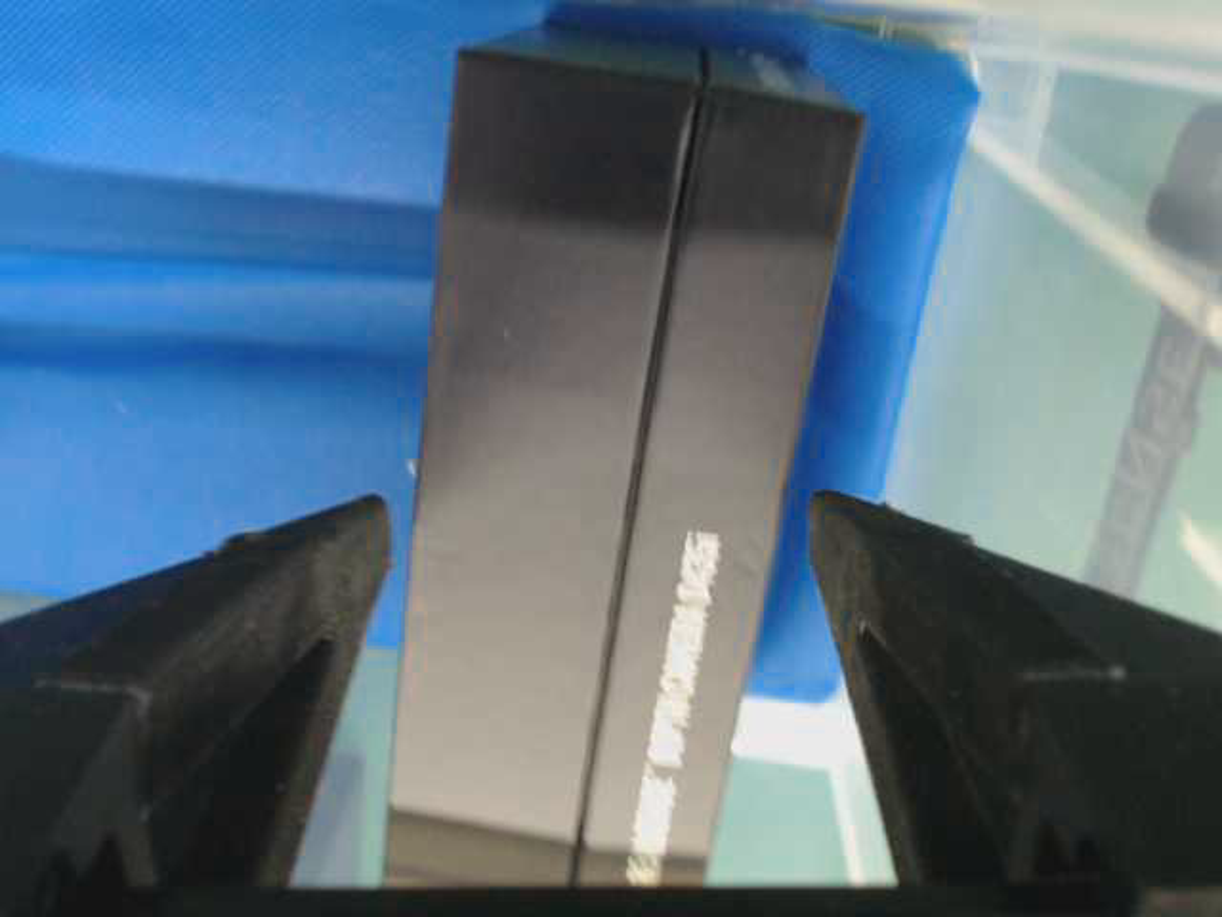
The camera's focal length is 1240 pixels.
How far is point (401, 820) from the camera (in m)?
0.195
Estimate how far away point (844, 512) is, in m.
0.140
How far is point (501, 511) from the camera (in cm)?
17.6
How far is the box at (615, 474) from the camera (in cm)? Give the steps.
Physical span: about 5.1 cm
Endpoints: (422, 454), (783, 492)
Apparent span = sqrt((783 - 422)^2 + (492 - 454)^2) = 363 px
Depth = focal length * physical span / apparent span = 1240 * 5.1 / 363 = 17.4 cm
